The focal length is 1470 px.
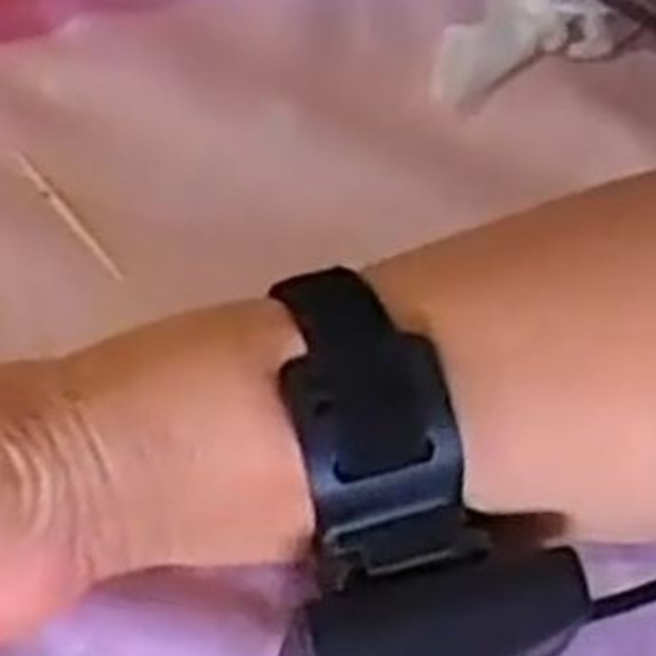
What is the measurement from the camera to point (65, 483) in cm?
31.0

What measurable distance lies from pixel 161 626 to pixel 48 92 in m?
0.167

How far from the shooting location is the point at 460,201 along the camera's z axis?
1.382 ft

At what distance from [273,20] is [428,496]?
0.608 feet

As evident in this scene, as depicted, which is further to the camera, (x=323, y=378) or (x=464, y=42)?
(x=464, y=42)

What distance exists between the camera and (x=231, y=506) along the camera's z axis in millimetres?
332

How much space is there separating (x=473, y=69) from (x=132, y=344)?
0.556 feet

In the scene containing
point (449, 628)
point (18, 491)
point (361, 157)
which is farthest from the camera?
point (361, 157)

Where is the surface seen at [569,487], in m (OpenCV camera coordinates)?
(0.057, 0.037, 0.349)

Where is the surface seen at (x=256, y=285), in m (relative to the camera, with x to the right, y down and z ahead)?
(-0.020, -0.012, 0.403)

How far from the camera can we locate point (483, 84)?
444mm

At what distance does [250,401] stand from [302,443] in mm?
15

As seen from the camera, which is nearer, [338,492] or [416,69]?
[338,492]

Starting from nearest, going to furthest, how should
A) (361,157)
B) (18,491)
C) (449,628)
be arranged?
(18,491) < (449,628) < (361,157)

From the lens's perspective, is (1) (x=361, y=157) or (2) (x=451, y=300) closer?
(2) (x=451, y=300)

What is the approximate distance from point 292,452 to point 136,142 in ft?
0.454

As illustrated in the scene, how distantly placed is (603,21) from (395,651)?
218 mm

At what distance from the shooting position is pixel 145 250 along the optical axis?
41.0cm

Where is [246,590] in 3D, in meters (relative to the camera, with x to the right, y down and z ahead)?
(-0.020, 0.064, 0.362)

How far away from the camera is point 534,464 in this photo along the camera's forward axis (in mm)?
345

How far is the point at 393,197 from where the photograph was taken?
421 millimetres

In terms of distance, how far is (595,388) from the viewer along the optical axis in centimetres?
34.1

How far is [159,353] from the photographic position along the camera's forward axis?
1.068 feet
